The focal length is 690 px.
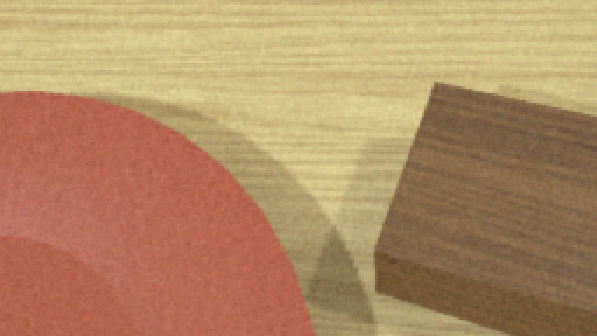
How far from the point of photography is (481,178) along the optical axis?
0.189 metres

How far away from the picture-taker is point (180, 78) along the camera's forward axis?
26.1 centimetres

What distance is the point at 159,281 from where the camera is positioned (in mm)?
208

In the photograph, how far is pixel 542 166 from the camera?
0.189 meters
